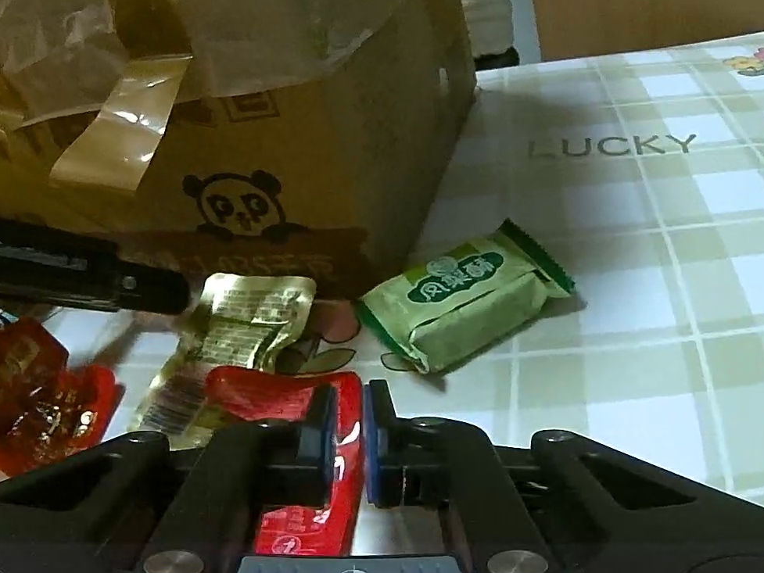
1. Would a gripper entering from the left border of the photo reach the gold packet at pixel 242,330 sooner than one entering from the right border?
yes
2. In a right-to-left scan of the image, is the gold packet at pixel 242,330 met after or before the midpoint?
after
